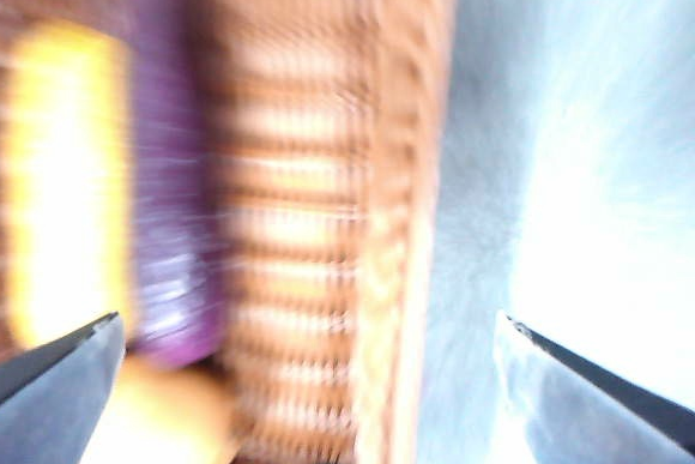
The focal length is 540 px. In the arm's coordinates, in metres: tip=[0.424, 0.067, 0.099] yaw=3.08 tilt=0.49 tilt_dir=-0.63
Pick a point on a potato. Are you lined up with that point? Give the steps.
Potato: at (156, 440)
Where the gripper would land: (401, 271)
Offset right in the picture ≈ -0.011 m
Offset up in the picture ≈ -0.010 m
Picture right, in the arm's axes = (cos(yaw), sin(yaw)) = (cos(3.08), sin(3.08)) = (-0.998, 0.062)
Picture up, in the arm's axes = (-sin(yaw), cos(yaw)) = (-0.062, -0.998)
Move = offset right × picture right + offset up × picture up = -0.011 × (-0.998, 0.062) + (-0.010) × (-0.062, -0.998) = (0.012, 0.009) m
New position = tip + move = (0.424, 0.067) + (0.012, 0.009) = (0.436, 0.076) m
Distance to move = √(0.012² + 0.009²) = 0.015 m
Lined up (within 0.02 m)? 0.015 < 0.02, so yes
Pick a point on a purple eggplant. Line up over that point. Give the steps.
Purple eggplant: at (174, 176)
Where the gripper would land: (401, 271)
Offset right in the picture ≈ -0.071 m
Offset up in the picture ≈ 0.035 m
Picture right, in the arm's axes = (cos(yaw), sin(yaw)) = (cos(3.08), sin(3.08)) = (-0.998, 0.062)
Picture up, in the arm's axes = (-sin(yaw), cos(yaw)) = (-0.062, -0.998)
Move = offset right × picture right + offset up × picture up = -0.071 × (-0.998, 0.062) + 0.035 × (-0.062, -0.998) = (0.069, -0.039) m
New position = tip + move = (0.424, 0.067) + (0.069, -0.039) = (0.493, 0.028) m
Distance to move = √(0.069² + (-0.039)²) = 0.079 m
Lined up before the move (within 0.02 m)? 0.079 ≥ 0.02, so no
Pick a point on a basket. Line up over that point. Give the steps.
Basket: at (312, 236)
Where the gripper would land: (401, 271)
Offset right in the picture ≈ -0.036 m
Offset up in the picture ≈ 0.011 m
Picture right, in the arm's axes = (cos(yaw), sin(yaw)) = (cos(3.08), sin(3.08)) = (-0.998, 0.062)
Picture up, in the arm's axes = (-sin(yaw), cos(yaw)) = (-0.062, -0.998)
Move = offset right × picture right + offset up × picture up = -0.036 × (-0.998, 0.062) + 0.011 × (-0.062, -0.998) = (0.035, -0.013) m
New position = tip + move = (0.424, 0.067) + (0.035, -0.013) = (0.459, 0.054) m
Distance to move = √(0.035² + (-0.013)²) = 0.037 m
Lined up before the move (within 0.02 m)? 0.037 ≥ 0.02, so no
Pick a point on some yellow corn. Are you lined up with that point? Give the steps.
Yellow corn: at (66, 176)
Where the gripper would land: (401, 271)
Offset right in the picture ≈ -0.118 m
Offset up in the picture ≈ 0.033 m
Picture right, in the arm's axes = (cos(yaw), sin(yaw)) = (cos(3.08), sin(3.08)) = (-0.998, 0.062)
Picture up, in the arm's axes = (-sin(yaw), cos(yaw)) = (-0.062, -0.998)
Move = offset right × picture right + offset up × picture up = -0.118 × (-0.998, 0.062) + 0.033 × (-0.062, -0.998) = (0.116, -0.040) m
New position = tip + move = (0.424, 0.067) + (0.116, -0.040) = (0.540, 0.027) m
Distance to move = √(0.116² + (-0.040)²) = 0.123 m
Lined up (within 0.02 m)? 0.123 ≥ 0.02, so no
